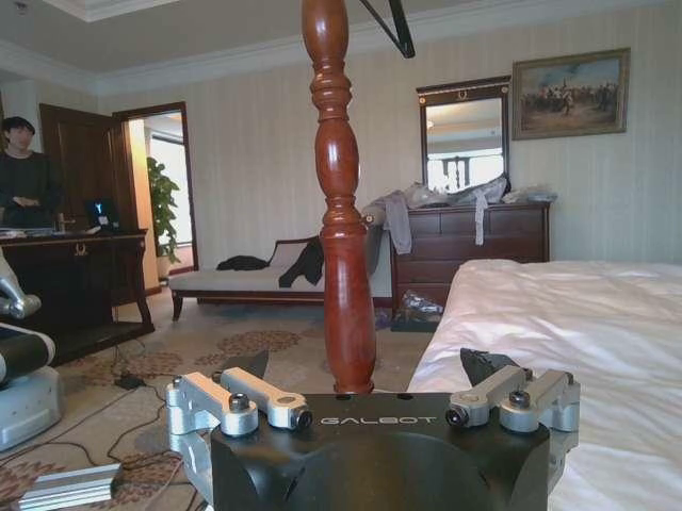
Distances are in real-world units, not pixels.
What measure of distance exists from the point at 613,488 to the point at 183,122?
15.322ft

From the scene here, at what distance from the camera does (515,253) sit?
10.039ft

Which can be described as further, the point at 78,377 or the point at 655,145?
the point at 655,145

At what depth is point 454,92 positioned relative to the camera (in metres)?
3.461

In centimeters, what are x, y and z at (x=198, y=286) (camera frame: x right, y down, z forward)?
(-123.3, 22.8, 359.0)

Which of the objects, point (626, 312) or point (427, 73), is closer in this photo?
point (626, 312)

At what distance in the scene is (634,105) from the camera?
3140 millimetres

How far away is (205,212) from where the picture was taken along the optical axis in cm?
435.6

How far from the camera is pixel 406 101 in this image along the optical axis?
3.620 meters

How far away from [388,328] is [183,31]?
119.81 inches

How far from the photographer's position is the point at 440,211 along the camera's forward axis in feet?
10.453

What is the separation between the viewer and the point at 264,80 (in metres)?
3.986

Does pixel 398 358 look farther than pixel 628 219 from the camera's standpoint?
No

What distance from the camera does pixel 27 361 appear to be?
162.8 cm

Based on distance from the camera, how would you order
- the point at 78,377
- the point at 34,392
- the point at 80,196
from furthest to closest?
1. the point at 80,196
2. the point at 78,377
3. the point at 34,392

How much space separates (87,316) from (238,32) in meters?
2.646

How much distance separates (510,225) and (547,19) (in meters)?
1.670

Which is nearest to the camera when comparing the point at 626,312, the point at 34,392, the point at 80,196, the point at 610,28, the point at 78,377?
the point at 626,312

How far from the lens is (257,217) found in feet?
13.708

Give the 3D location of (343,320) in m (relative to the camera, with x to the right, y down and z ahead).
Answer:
(0.001, 0.110, 0.766)

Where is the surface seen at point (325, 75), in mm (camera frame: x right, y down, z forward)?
(-30, -323, 729)

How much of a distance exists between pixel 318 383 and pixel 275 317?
1533 mm

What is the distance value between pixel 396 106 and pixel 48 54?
329.5 centimetres
